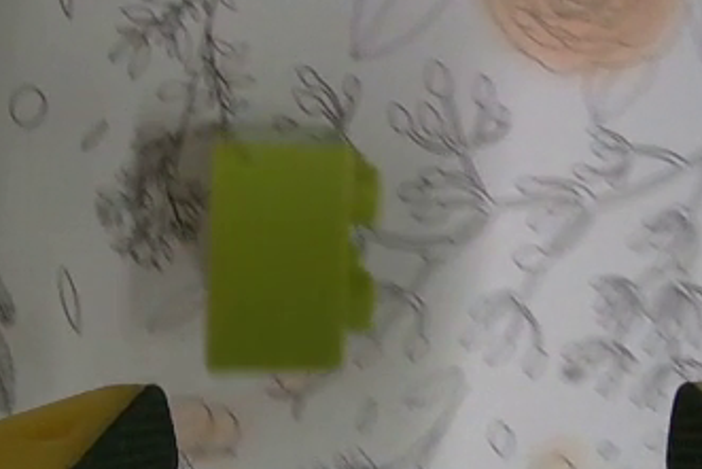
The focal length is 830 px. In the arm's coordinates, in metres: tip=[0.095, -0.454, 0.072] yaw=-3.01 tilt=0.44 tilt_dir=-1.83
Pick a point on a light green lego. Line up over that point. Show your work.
Light green lego: at (283, 253)
Where the gripper would land: (364, 302)
Offset right in the image ≈ -0.015 m
Offset up in the image ≈ 0.016 m
Image right, in the arm's axes = (cos(yaw), sin(yaw)) = (cos(-3.01), sin(-3.01)) = (-0.991, -0.131)
Image up, in the arm's axes = (-sin(yaw), cos(yaw)) = (0.131, -0.991)
Move = offset right × image right + offset up × image up = -0.015 × (-0.991, -0.131) + 0.016 × (0.131, -0.991) = (0.017, -0.014) m
Target = tip + move = (0.095, -0.454) + (0.017, -0.014) = (0.112, -0.468) m
Distance to move = √(0.017² + (-0.014)²) = 0.022 m
Lined up to begin with (within 0.02 m)? 0.022 ≥ 0.02, so no
